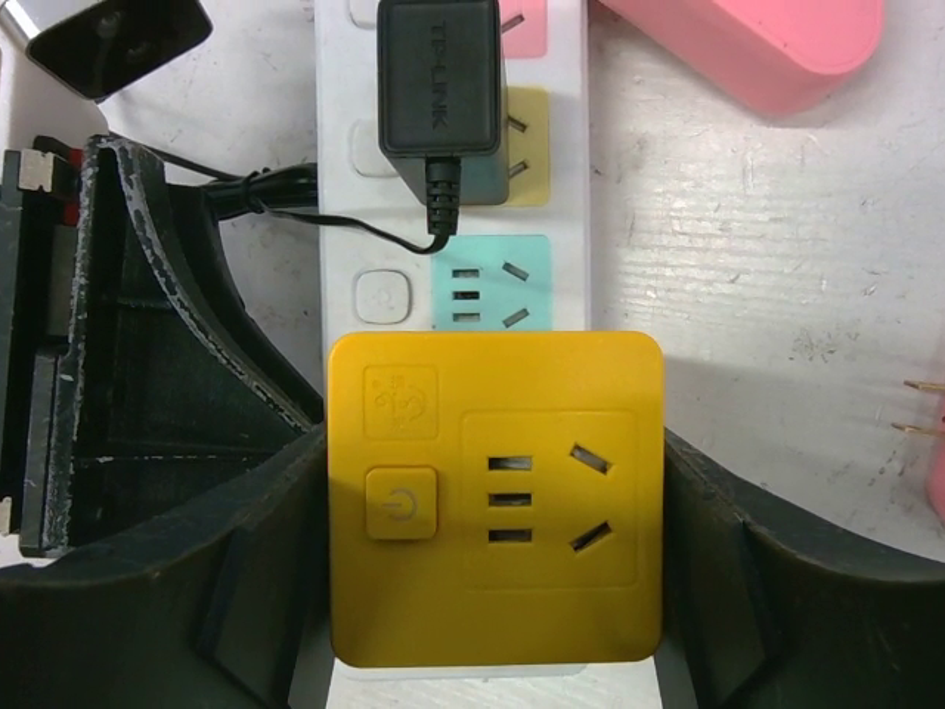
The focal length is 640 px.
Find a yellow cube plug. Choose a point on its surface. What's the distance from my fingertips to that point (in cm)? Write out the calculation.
Where the fingertips would meet: at (494, 432), depth ≈ 14.9 cm
Yellow cube plug: at (536, 591), depth ≈ 11.0 cm
Forward = object depth - fingertip depth = 11.0 - 14.9 = -3.9 cm
Right of the fingertips ≈ 0.8 cm
Down from the fingertips ≈ 2.3 cm
Straight-line distance = sqrt(forward^2 + right^2 + down^2) = sqrt((-3.9)^2 + 0.8^2 + 2.3^2) = 4.6 cm
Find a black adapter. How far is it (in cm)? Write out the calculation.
Pixel: (437, 89)
Edge pixels: (379, 124), (503, 119)
Size in the image = sqrt((503 - 379)^2 + (124 - 119)^2) = 124 px
Actual size ≈ 2.6 cm
Distance = focal length * actual size / size in the image = 640 * 2.6 / 124 = 13.4 cm
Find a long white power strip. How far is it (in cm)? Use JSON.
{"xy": [347, 257], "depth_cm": 18.7}
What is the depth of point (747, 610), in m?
0.08
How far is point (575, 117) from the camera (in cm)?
17.9
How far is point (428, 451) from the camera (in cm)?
10.9
